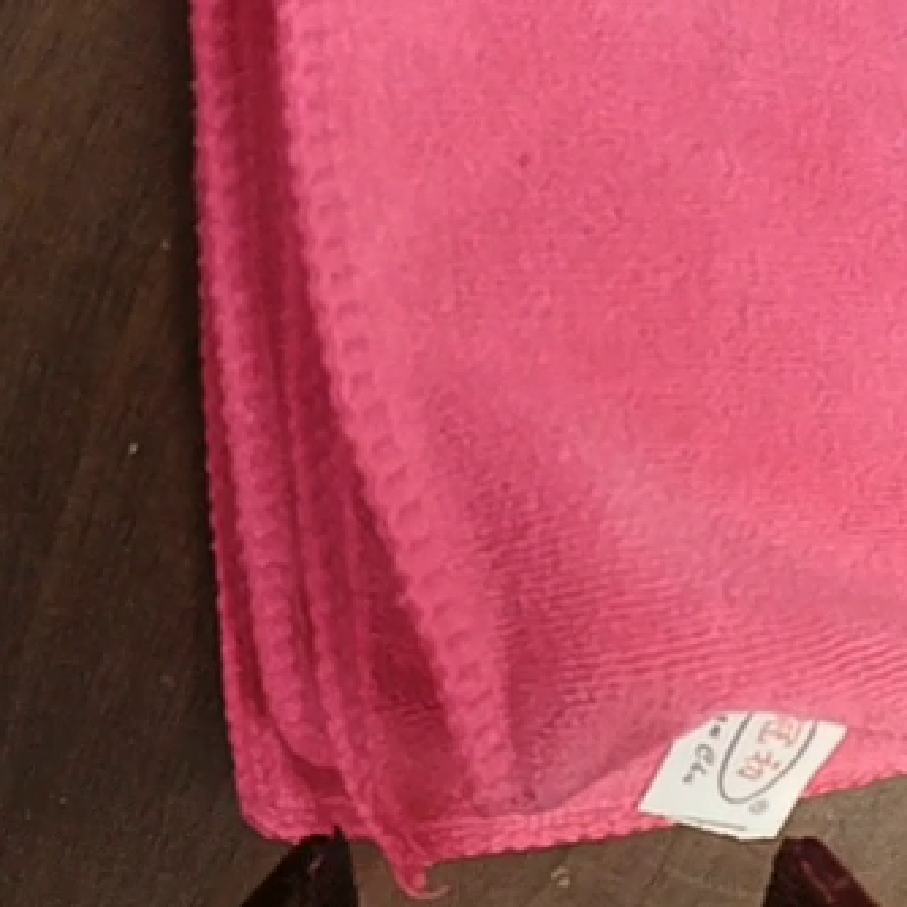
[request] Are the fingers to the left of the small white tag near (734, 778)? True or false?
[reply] true
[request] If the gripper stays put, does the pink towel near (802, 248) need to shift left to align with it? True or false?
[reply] true
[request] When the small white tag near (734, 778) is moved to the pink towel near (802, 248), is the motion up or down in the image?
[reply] up
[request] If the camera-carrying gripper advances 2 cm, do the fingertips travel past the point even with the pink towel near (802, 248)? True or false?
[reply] false
